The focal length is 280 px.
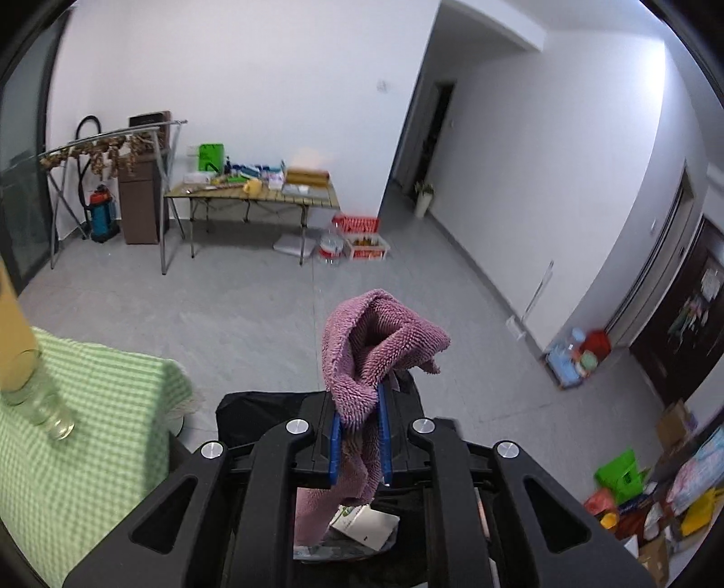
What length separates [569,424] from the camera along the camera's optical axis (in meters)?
1.261

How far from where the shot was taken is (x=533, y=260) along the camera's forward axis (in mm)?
1814

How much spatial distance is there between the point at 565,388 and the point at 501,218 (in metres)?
1.523

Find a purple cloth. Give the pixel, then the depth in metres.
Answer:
[371, 343], 0.112 metres

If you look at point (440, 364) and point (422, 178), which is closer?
point (440, 364)

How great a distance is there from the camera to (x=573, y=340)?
1.556m

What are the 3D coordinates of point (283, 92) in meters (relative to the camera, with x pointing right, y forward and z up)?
(-0.525, 1.495, 1.487)

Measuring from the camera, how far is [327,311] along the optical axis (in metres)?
1.612

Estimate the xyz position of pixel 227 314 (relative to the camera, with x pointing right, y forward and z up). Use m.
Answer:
(-0.710, 1.404, -0.057)

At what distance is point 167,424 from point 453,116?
12.506 ft

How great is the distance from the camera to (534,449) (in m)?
1.108

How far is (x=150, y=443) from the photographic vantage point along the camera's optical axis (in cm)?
24.5

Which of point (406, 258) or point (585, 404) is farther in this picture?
point (406, 258)

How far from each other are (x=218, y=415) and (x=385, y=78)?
219.6 centimetres

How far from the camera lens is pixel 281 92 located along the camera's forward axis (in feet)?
4.878

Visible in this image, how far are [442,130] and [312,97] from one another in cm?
224.1

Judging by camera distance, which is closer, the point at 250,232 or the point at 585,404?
the point at 585,404

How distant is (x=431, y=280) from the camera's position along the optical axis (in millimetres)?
2177
